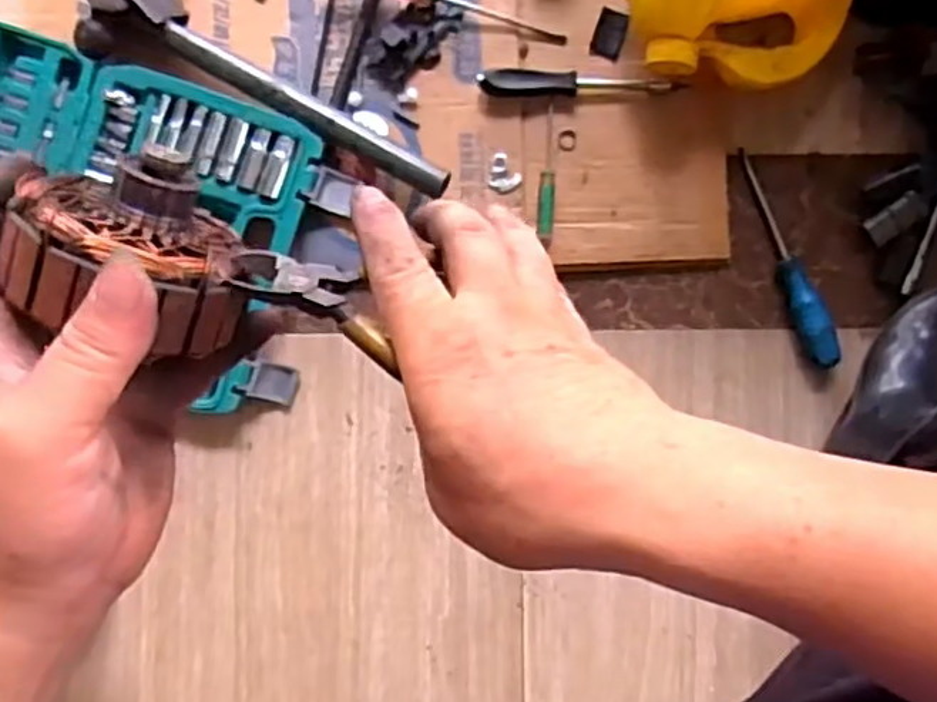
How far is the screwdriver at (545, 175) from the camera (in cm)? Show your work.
Edge pixels: (551, 102), (543, 246)
Physical size parallel to the image plane ≈ 12.3 cm
Apparent size = √((551 − 543)² + (246 − 102)²) = 144 px
Focal length ≈ 840 px
Depth = focal length × physical size ÷ apparent size = 840 × 12.3 ÷ 144 = 71.8 cm
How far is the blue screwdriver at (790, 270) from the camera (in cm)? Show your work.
Edge pixels: (740, 150), (831, 369)
Physical size parallel to the image plane ≈ 20.2 cm
Apparent size = √((831 − 740)² + (369 − 150)²) = 237 px
Depth = focal length × physical size ÷ apparent size = 840 × 20.2 ÷ 237 = 71.6 cm
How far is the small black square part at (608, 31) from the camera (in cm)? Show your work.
Edge pixels: (618, 9), (601, 58)
Physical size parallel to the image plane ≈ 4.4 cm
Apparent size = √((618 − 601)² + (58 − 9)²) = 52 px
Depth = focal length × physical size ÷ apparent size = 840 × 4.4 ÷ 52 = 71.1 cm
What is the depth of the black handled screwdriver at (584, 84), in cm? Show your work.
Edge pixels: (476, 83), (676, 84)
Physical size parallel to the image plane ≈ 16.6 cm
Apparent size = √((676 − 476)² + (84 − 83)²) = 200 px
Depth = focal length × physical size ÷ apparent size = 840 × 16.6 ÷ 200 = 69.7 cm
